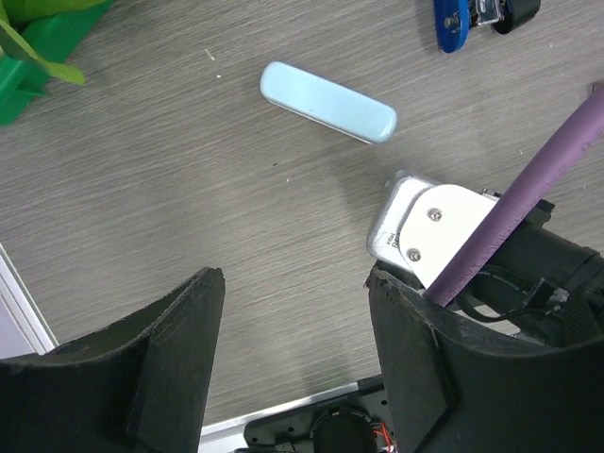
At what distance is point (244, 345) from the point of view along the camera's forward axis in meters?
0.36

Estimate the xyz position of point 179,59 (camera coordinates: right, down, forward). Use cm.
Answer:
(-10.0, -13.6, 29.8)

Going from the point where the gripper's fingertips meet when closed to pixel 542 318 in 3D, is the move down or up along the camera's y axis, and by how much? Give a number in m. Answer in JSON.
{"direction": "down", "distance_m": 0.028}

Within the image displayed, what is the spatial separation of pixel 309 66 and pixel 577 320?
25.0cm

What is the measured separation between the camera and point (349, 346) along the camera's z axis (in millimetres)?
367

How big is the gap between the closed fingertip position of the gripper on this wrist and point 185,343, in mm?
59

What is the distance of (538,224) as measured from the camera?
23.1 centimetres

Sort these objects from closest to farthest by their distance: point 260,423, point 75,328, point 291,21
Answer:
point 291,21, point 75,328, point 260,423

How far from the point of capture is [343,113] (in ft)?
0.86

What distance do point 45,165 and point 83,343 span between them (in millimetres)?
312

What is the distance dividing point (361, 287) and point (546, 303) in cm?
17.9

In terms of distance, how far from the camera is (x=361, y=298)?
0.35 meters

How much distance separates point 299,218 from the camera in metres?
0.33

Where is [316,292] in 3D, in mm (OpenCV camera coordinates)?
(13, 60, 351)

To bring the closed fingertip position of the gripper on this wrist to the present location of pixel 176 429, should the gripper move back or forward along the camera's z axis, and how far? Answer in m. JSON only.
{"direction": "back", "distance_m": 0.057}

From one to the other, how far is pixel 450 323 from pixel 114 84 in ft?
1.05

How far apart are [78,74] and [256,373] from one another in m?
0.30

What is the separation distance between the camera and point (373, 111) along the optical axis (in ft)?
0.86

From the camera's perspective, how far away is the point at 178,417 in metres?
0.09

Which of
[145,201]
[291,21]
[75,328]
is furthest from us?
[75,328]

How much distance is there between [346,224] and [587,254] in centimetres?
18.2

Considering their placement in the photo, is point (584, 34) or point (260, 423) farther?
point (260, 423)

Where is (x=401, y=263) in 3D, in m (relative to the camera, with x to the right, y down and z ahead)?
(0.044, 0.016, 0.164)

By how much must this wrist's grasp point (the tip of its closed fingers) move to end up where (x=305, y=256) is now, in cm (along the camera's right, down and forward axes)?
(0.6, 0.7, 19.2)

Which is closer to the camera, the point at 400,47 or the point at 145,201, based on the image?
the point at 400,47

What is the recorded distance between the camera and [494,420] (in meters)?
0.06

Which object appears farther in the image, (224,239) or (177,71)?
(224,239)
